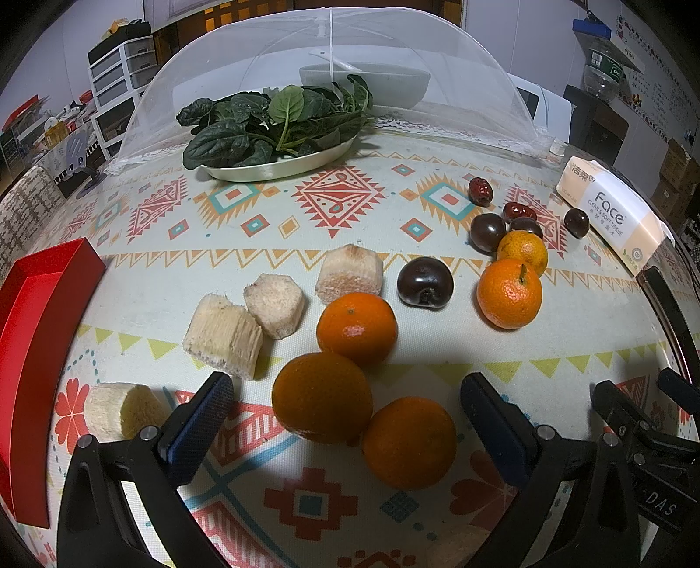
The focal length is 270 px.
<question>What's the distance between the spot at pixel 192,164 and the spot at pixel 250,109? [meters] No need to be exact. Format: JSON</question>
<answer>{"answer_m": 0.08}</answer>
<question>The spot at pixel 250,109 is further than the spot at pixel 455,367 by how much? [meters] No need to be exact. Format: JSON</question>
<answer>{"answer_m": 0.07}</answer>
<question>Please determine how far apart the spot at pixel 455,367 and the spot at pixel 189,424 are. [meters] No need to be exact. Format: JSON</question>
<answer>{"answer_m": 0.11}</answer>
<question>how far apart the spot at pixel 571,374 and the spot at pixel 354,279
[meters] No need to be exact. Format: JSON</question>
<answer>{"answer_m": 0.14}</answer>
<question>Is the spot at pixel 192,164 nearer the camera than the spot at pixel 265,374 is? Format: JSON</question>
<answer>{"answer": false}</answer>
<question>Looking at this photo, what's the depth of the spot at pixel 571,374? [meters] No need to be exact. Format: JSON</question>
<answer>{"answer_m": 0.11}</answer>
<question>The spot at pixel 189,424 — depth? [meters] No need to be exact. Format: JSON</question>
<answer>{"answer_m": 0.07}</answer>
